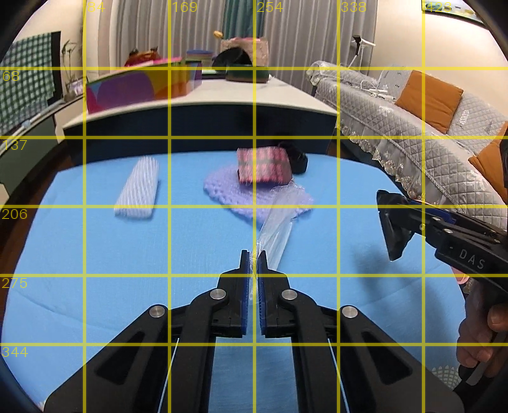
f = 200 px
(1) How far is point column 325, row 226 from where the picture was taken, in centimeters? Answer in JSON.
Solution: {"result_cm": 23.9}
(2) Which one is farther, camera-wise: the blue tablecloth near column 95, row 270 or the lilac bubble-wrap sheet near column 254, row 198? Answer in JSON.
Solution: {"result": "lilac bubble-wrap sheet"}
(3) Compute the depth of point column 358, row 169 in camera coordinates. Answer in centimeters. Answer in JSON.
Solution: {"result_cm": 36.3}
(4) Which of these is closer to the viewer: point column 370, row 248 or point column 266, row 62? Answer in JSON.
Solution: {"result": "point column 370, row 248"}
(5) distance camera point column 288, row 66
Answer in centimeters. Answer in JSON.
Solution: {"result_cm": 169.6}
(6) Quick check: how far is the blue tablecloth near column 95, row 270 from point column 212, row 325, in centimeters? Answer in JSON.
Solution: {"result_cm": 18.9}
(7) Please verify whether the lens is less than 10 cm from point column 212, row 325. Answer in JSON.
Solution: {"result": true}
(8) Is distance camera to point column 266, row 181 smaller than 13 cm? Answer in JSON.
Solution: {"result": false}
